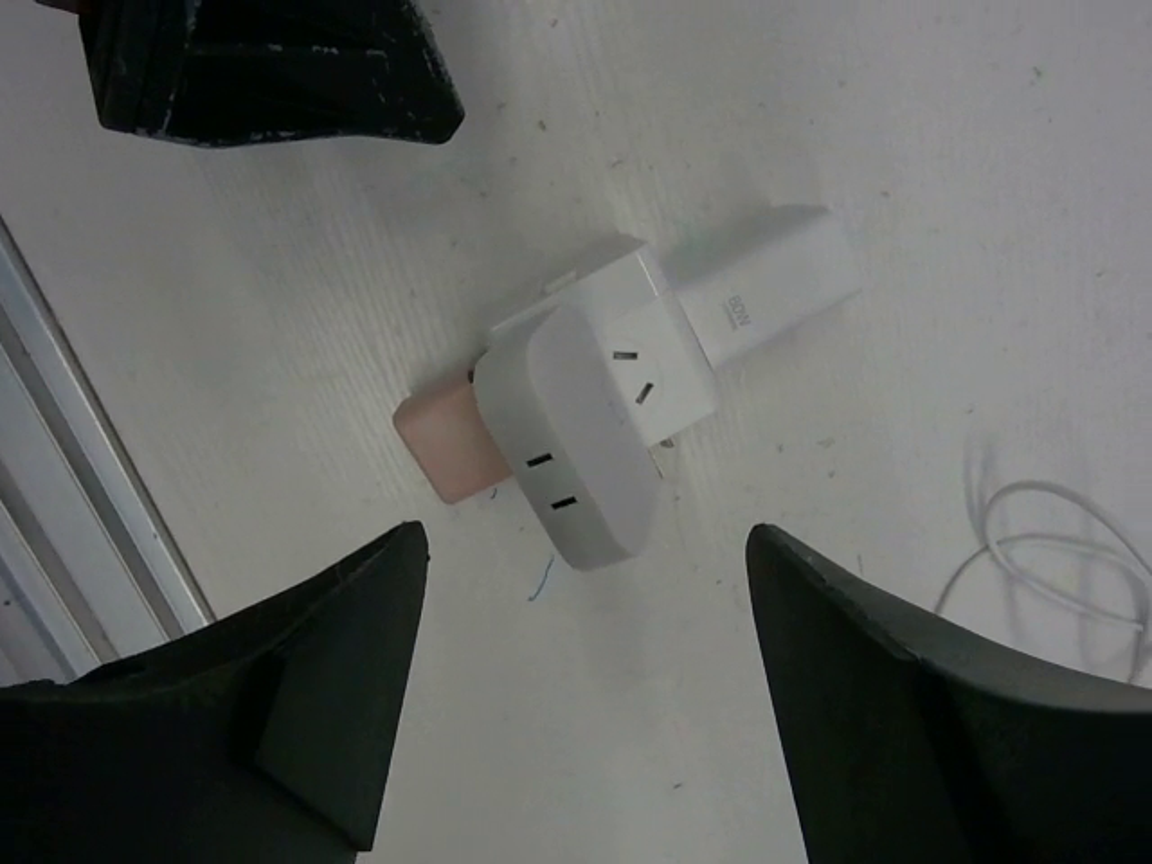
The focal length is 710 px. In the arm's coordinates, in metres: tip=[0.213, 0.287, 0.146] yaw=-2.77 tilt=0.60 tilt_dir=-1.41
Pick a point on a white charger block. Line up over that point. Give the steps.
White charger block: at (558, 422)
Going straight down, the gripper lands at: (572, 493)
Gap right in the image ≈ -0.003 m
Gap up in the image ≈ 0.017 m
Image right, in the arm's axes = (cos(yaw), sin(yaw)) = (cos(-2.77), sin(-2.77)) = (-0.932, -0.363)
Image up, in the arm's axes = (-sin(yaw), cos(yaw)) = (0.363, -0.932)
Move = gap right × image right + gap up × image up = -0.003 × (-0.932, -0.363) + 0.017 × (0.363, -0.932) = (0.009, -0.015) m
Goal = tip + move = (0.213, 0.287) + (0.009, -0.015) = (0.222, 0.272) m
Distance to move = √(0.009² + (-0.015)²) = 0.017 m
Lined up to begin with (within 0.02 m)? 0.017 < 0.02, so yes
